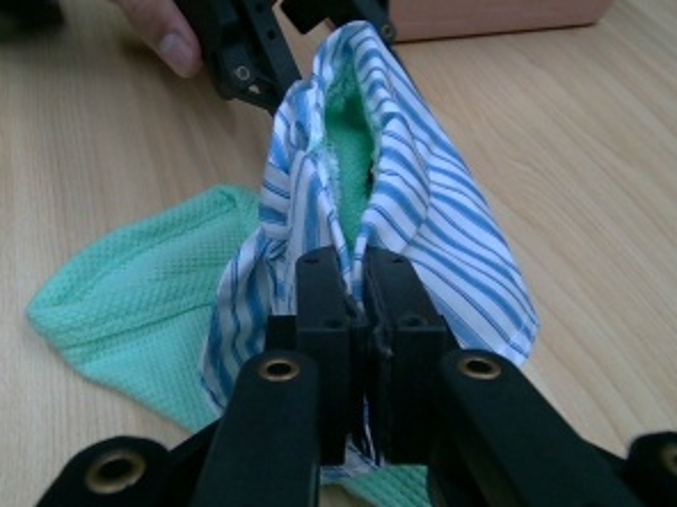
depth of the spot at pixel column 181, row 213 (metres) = 0.214
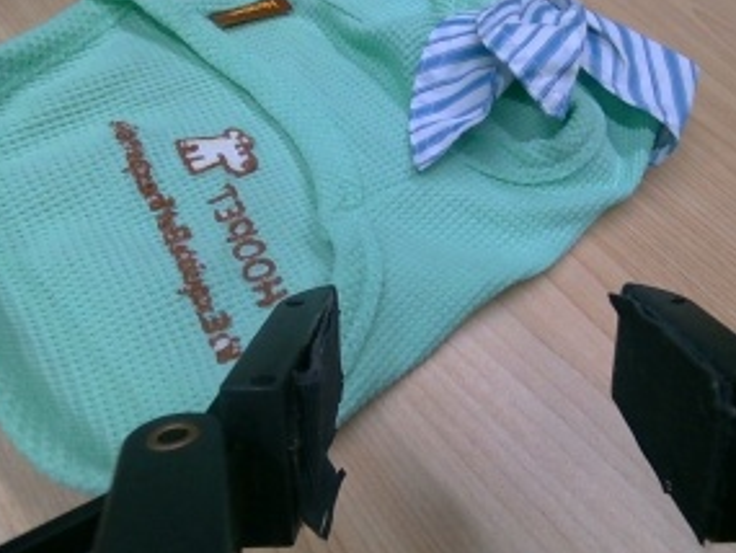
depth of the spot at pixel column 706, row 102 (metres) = 0.230
